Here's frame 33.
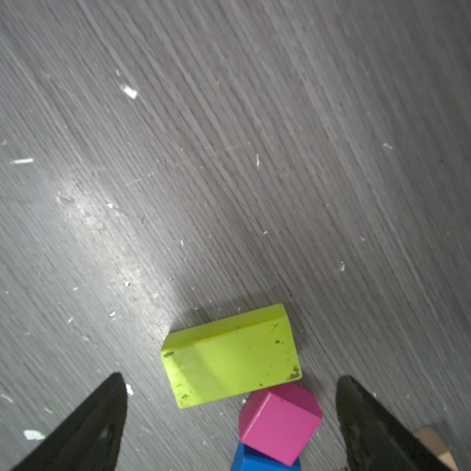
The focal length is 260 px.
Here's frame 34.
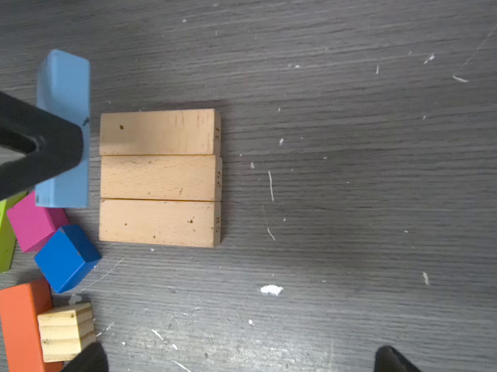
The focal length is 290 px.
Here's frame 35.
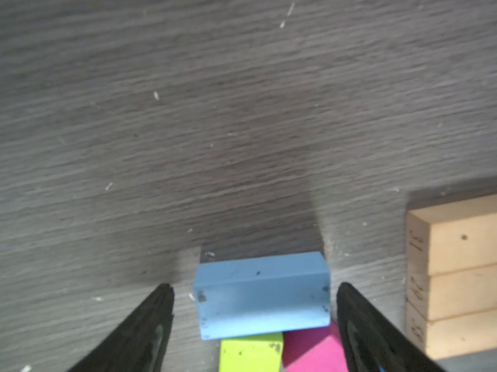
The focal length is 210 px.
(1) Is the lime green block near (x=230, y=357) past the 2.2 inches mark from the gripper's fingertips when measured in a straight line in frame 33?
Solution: No.
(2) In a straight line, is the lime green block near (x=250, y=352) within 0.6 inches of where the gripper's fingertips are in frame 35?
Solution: No.
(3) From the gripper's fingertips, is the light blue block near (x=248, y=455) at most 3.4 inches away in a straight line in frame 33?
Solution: Yes.
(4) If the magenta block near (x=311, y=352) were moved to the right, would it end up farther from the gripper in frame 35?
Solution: Yes.
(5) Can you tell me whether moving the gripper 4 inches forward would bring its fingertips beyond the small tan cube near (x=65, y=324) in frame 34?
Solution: Yes.
